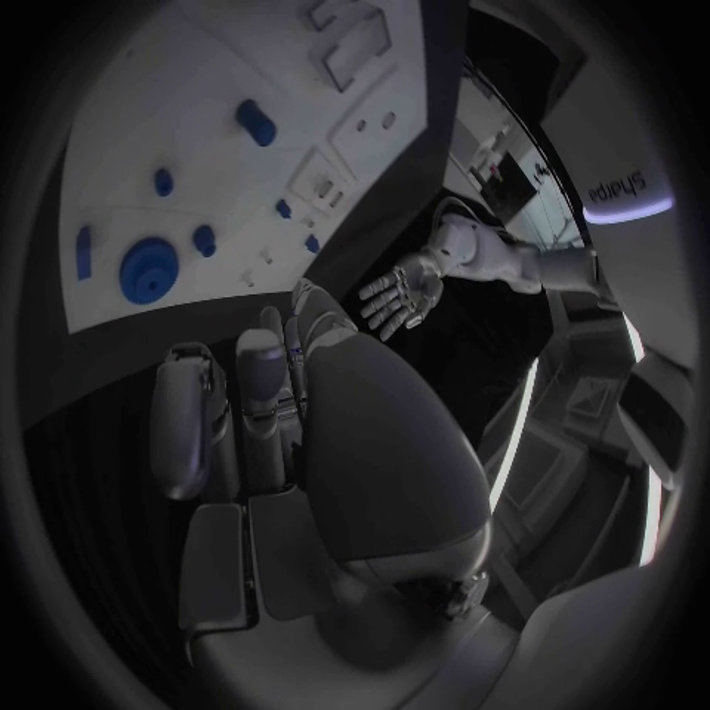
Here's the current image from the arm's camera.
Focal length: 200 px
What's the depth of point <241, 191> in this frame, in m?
about 0.150 metres

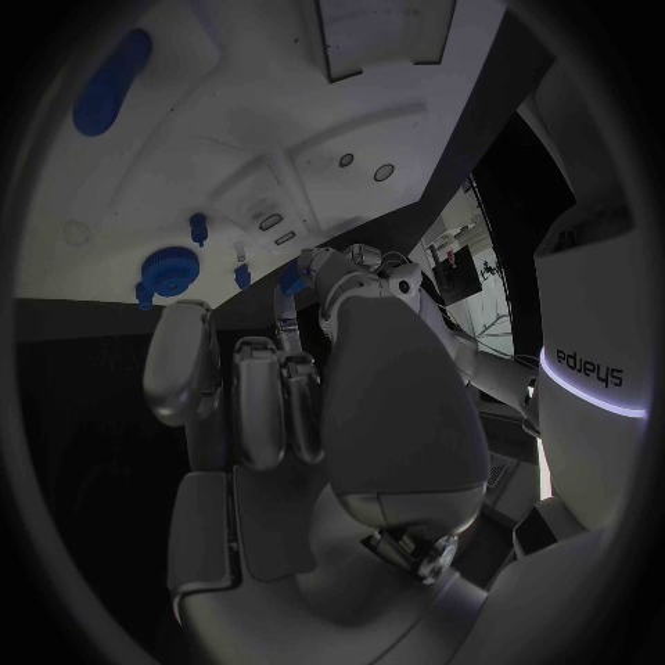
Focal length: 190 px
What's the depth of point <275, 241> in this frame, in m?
about 0.201 metres

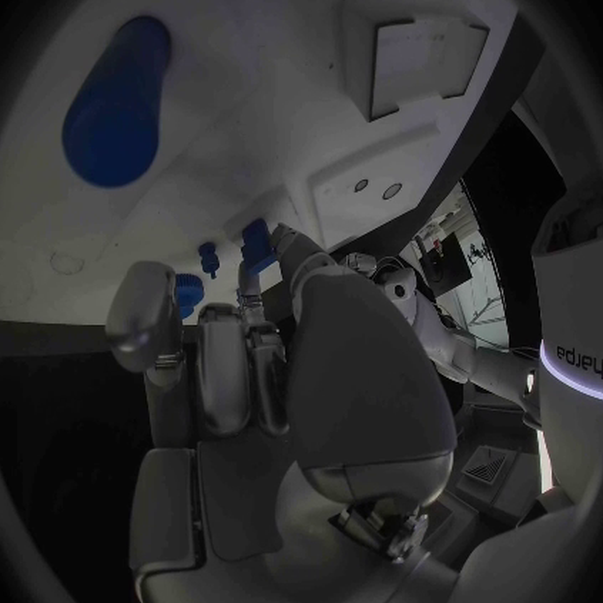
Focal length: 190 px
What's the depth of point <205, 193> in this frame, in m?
about 0.093 metres

